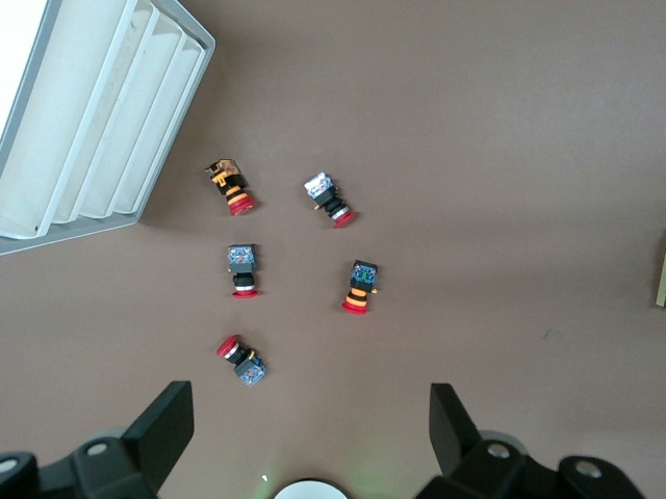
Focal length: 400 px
Q1. Camera distance of the spot at pixel <196, 165>? Roughly is fine.
A1. The camera is 23 in from the spot at pixel <196, 165>.

Q2. Camera distance of the spot at pixel <142, 218>? Roughly is fine.
A2. The camera is 24 in from the spot at pixel <142, 218>.

Q3. Camera distance of the spot at pixel <507, 68>? Roughly is fine.
A3. The camera is 22 in from the spot at pixel <507, 68>.

Q4. Camera distance of the spot at pixel <329, 103>? Roughly is fine.
A4. The camera is 22 in from the spot at pixel <329, 103>.

